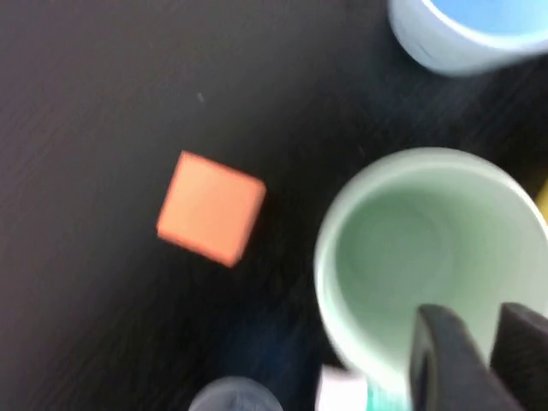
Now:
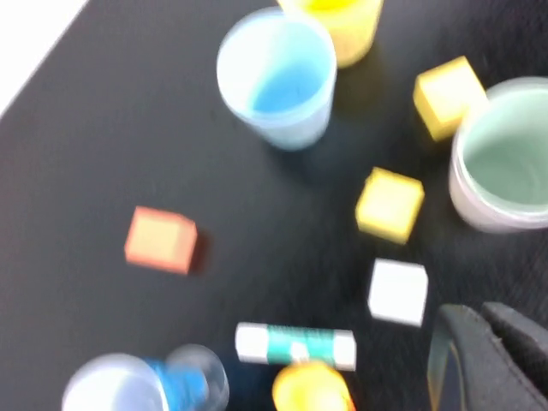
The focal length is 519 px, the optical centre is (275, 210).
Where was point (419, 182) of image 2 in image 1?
out of view
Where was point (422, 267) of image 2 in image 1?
out of view
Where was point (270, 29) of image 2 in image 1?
out of view
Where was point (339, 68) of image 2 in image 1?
out of view
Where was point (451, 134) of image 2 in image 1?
out of view
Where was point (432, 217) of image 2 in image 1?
out of view
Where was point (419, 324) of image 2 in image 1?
out of view
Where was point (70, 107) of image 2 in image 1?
out of view
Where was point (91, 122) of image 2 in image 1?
out of view
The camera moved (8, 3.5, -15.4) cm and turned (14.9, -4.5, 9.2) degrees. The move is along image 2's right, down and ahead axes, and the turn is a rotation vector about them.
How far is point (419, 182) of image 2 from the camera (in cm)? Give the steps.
Match in image 1: out of view, so can't triangulate
Depth by eye ≈ 40.2 cm
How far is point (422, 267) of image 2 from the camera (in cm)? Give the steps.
Match in image 1: out of view, so can't triangulate
Depth by eye ≈ 38.5 cm
